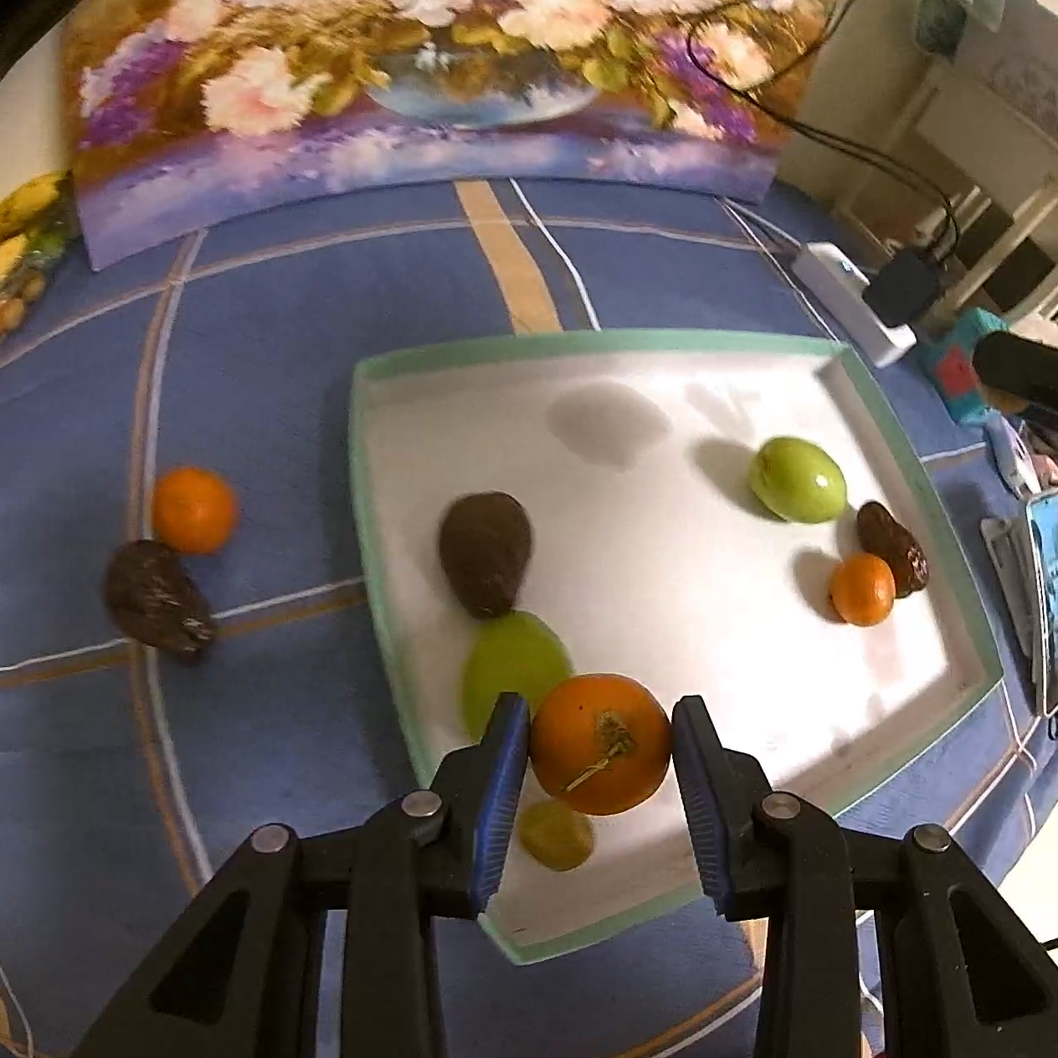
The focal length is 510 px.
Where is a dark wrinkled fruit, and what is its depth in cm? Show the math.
Location: (485, 539)
Edges: (485, 492), (485, 618)
Span in the image = 618 − 492 = 126 px
True span ≈ 4.4 cm
Distance = focal length × true span / span in the image = 510 × 4.4 / 126 = 17.8 cm
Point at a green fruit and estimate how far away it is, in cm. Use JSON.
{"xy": [797, 479], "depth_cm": 21.5}
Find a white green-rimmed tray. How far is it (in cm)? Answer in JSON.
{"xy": [625, 441], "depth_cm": 23.5}
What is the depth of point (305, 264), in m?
0.224
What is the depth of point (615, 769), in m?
0.104
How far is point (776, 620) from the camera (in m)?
0.223
